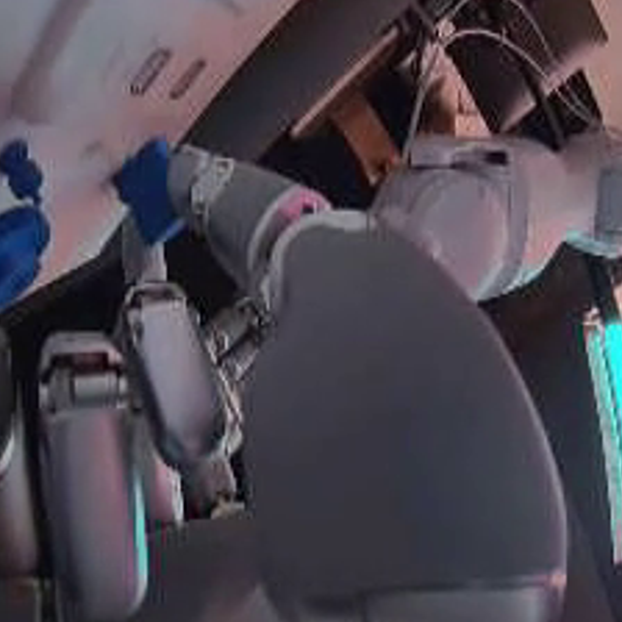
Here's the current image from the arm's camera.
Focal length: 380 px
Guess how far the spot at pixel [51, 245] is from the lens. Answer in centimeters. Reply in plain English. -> I'd estimate 21.0 centimetres.
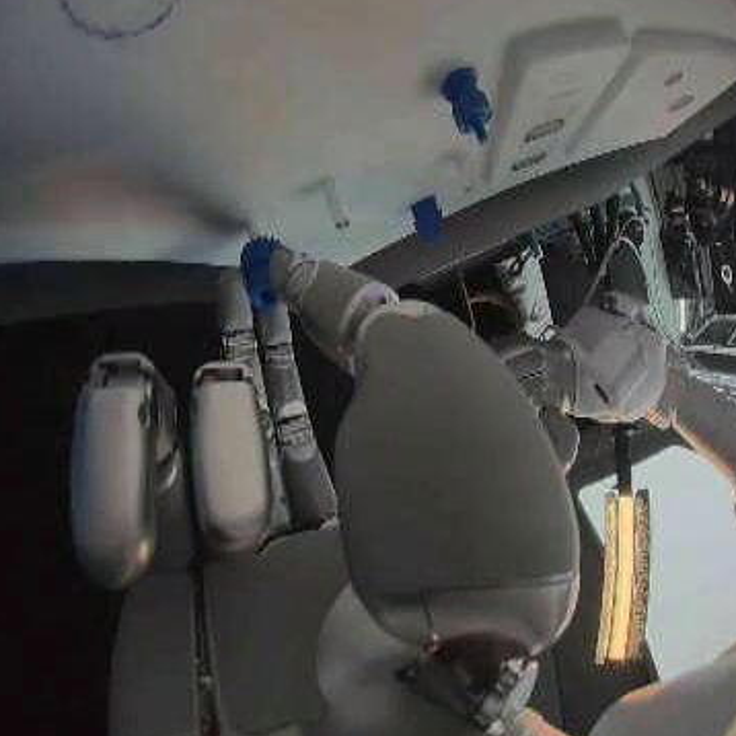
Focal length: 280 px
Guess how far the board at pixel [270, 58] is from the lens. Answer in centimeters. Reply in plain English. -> I'd estimate 5.0 centimetres.
